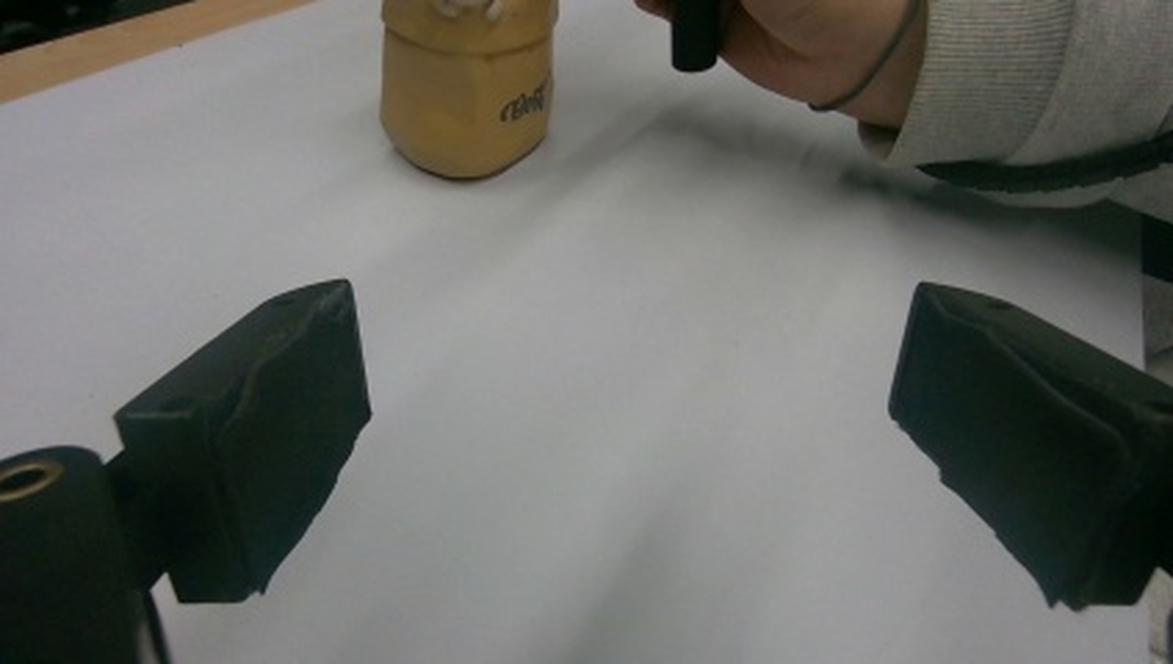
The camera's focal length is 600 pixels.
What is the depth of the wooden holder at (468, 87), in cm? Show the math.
Physical span ~ 7.6 cm
Edges: (383, 89), (551, 89)
Apparent span = 551 - 383 = 168 px
Depth = focal length * physical span / apparent span = 600 * 7.6 / 168 = 27.1 cm
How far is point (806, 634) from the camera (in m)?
0.16
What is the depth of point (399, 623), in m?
0.16
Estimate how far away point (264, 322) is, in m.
0.08
